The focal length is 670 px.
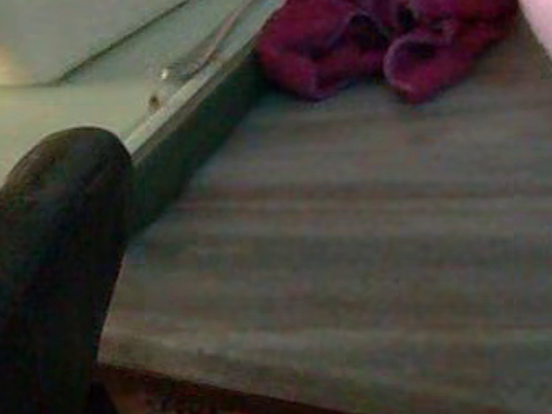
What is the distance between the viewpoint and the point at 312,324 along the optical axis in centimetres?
18.6

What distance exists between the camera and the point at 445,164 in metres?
0.231

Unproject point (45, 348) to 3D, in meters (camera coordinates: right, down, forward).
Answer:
(-0.024, 0.015, 0.072)

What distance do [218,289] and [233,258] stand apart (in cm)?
1.4

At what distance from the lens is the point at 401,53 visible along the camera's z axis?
0.907 ft

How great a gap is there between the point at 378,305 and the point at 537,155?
8.4 cm

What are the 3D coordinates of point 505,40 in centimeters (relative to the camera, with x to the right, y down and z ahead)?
(10.7, -7.6, 29.6)

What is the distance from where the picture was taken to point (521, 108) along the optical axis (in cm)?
24.7

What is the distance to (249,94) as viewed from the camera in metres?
0.293

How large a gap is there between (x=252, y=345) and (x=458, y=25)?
0.174m

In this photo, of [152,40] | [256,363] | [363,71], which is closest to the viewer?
[256,363]

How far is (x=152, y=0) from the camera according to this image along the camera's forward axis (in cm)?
34.9

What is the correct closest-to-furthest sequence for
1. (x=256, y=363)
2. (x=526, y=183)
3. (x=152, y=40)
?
(x=256, y=363)
(x=526, y=183)
(x=152, y=40)

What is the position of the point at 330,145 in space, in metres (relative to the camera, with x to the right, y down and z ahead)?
(0.022, -0.024, 0.257)

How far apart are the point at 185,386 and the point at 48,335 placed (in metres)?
0.128

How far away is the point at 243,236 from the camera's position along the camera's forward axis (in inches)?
8.81

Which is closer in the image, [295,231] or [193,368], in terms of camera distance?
[193,368]

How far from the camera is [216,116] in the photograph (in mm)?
273

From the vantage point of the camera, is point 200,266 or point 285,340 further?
point 200,266

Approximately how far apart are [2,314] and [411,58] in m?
0.240

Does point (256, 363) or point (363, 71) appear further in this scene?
point (363, 71)

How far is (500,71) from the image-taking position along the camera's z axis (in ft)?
0.897
